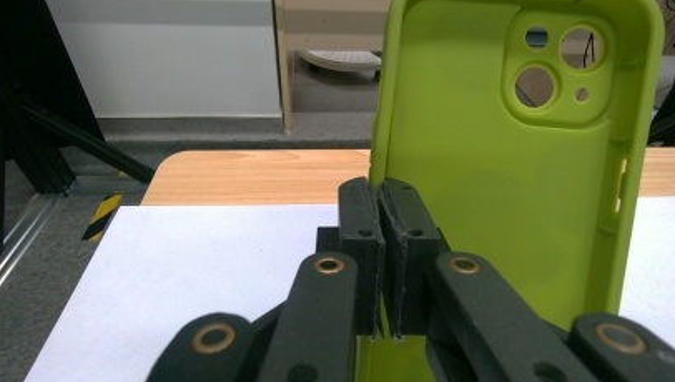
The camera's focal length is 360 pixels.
From the camera, how far is the case near x=499, y=170? Round it. Write numbers in words. Answer: fifteen centimetres
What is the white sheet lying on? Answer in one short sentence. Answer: The white sheet is lying on a wooden table.
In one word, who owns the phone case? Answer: Unknown
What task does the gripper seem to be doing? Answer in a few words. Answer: Gripping or handling a green phone case
